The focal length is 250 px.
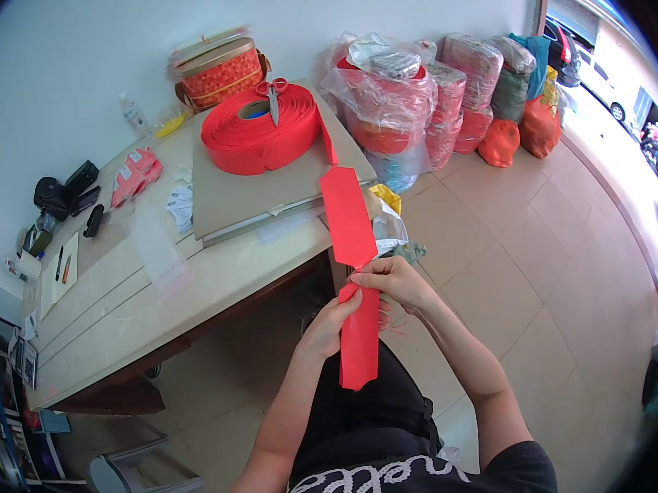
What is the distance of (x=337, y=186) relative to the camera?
0.394 m

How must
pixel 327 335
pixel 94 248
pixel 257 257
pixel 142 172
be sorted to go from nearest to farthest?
pixel 327 335, pixel 257 257, pixel 94 248, pixel 142 172

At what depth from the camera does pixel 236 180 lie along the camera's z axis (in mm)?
451

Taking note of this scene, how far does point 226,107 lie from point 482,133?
163.5 centimetres

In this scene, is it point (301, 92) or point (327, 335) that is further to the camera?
point (301, 92)

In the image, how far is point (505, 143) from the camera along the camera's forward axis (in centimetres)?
139.6

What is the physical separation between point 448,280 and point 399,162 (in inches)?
24.86

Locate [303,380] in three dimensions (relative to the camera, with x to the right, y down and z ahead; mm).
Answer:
(-33, 195, 328)

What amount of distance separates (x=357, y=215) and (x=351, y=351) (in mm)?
203

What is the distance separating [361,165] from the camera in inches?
17.94

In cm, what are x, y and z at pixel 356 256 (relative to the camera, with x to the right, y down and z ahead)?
(3.9, 1.4, 36.0)

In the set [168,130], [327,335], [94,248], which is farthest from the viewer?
[168,130]

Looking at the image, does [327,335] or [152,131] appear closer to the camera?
[327,335]

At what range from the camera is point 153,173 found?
1.823 ft

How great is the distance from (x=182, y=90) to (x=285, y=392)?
842 millimetres

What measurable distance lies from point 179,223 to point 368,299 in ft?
1.314

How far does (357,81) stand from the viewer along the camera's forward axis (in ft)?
2.416

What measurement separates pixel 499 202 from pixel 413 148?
82.6cm

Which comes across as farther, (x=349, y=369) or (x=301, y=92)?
(x=301, y=92)

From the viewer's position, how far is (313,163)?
46.0cm

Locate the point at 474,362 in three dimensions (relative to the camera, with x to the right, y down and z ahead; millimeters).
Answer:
(212, 165, 290)

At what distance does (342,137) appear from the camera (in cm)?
48.9

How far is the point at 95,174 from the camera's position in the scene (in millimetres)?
635
